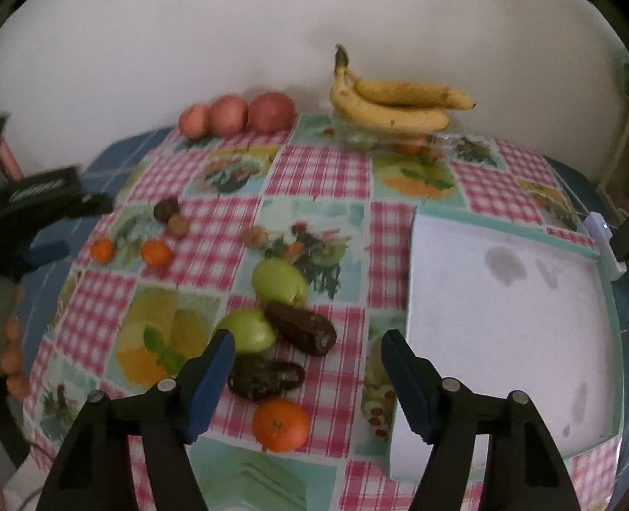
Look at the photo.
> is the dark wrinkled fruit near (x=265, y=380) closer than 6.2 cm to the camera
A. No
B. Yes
A
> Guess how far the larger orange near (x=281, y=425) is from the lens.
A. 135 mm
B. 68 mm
A
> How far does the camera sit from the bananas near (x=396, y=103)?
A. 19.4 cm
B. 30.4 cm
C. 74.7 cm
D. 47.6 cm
B
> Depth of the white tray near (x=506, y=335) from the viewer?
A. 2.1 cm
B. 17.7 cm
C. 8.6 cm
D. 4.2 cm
B
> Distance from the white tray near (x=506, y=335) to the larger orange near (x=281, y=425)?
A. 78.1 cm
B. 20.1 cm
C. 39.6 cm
B
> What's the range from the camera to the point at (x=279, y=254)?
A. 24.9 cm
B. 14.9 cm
A
